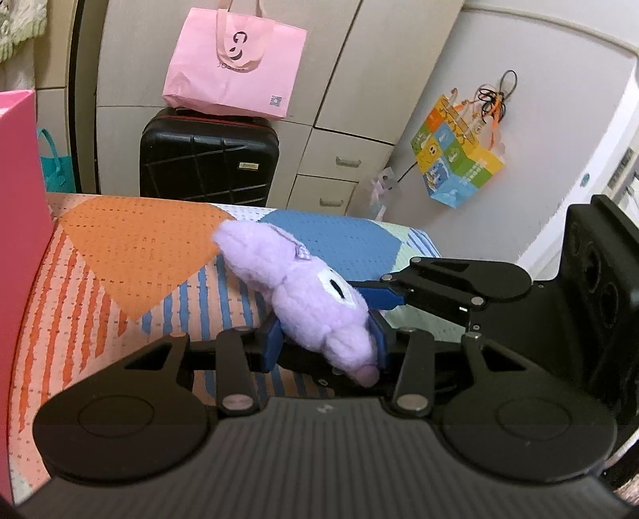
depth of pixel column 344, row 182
Maybe 44.5 in.
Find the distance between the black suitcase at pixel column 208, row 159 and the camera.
25.2 in.
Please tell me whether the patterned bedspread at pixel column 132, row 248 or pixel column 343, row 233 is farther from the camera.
Pixel column 343, row 233 lies farther out.
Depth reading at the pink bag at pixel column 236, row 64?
Estimated at 23.4 in.
